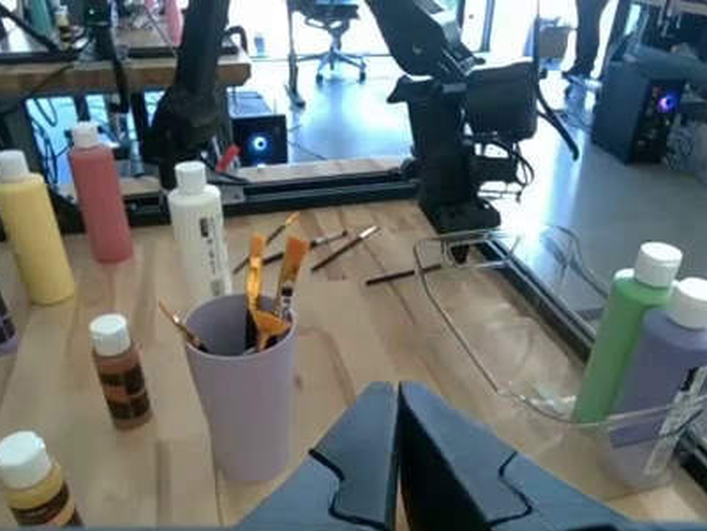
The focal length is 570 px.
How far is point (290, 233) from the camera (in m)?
0.773
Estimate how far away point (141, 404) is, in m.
0.475
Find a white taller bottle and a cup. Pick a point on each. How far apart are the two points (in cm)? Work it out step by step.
White taller bottle: pixel (193, 200), depth ≈ 52.7 cm
Cup: pixel (244, 381), depth ≈ 37.8 cm
Offset in the image plane ≈ 16.8 cm
Depth offset = 52.7 - 37.8 = 14.9 cm
Distance = √(offset in the image plane² + depth offset²) = √(16.8² + 14.9²) = 22.5 cm
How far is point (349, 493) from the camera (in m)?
0.065
